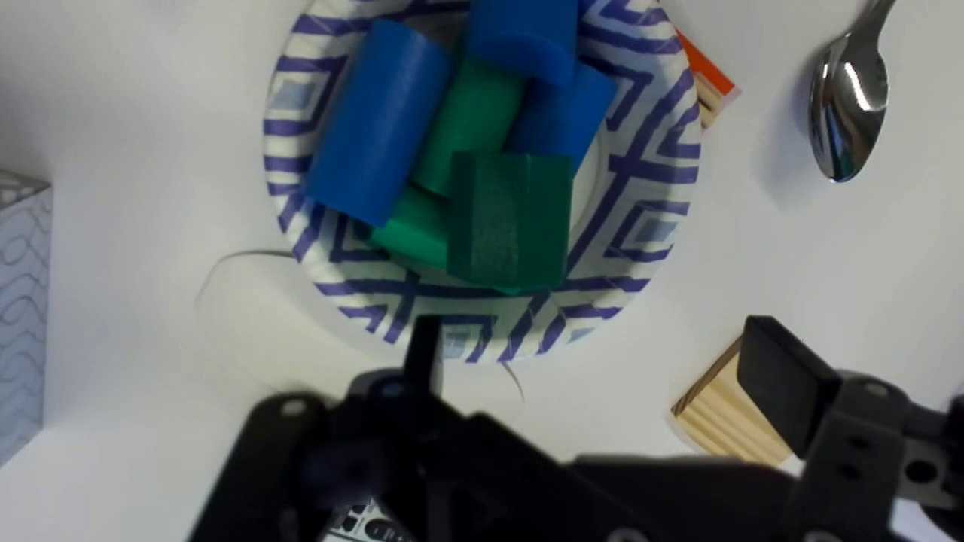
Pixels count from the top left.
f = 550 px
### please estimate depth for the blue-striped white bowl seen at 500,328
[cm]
21.5 centimeters.

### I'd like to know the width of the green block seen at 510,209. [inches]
1.6 inches.

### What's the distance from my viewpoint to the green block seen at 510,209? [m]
0.175 meters.

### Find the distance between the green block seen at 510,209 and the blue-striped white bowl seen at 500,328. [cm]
5.8 centimeters.

